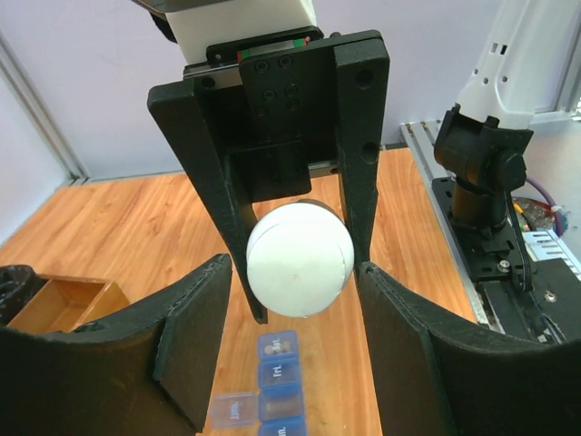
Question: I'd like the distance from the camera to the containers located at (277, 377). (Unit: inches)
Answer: It's 12.6 inches away.

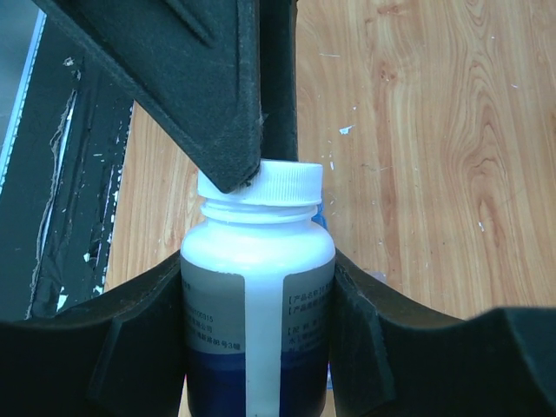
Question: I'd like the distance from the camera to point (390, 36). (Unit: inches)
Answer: It's 14.9 inches away.

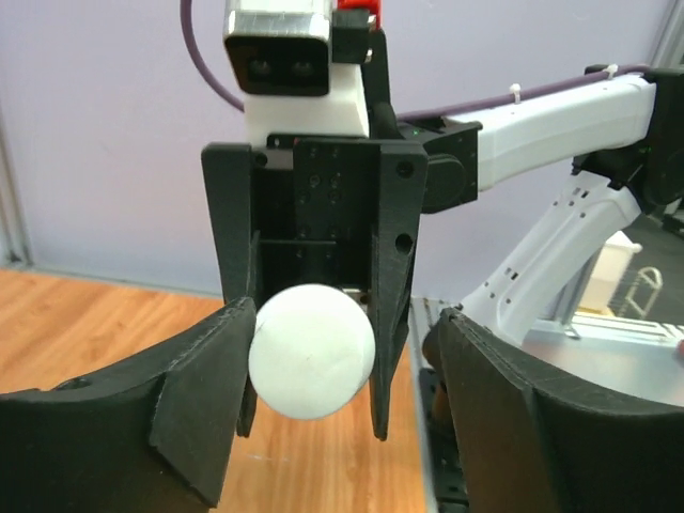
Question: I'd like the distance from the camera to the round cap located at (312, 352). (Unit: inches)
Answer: It's 5.4 inches away.

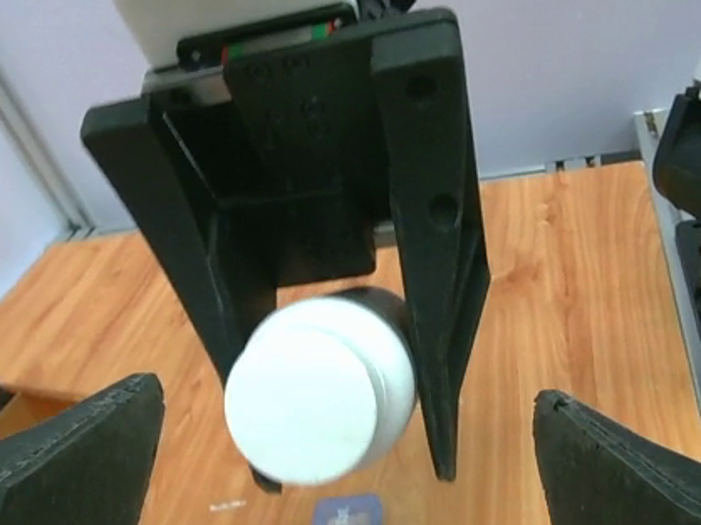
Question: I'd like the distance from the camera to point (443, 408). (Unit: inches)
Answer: It's 7.3 inches away.

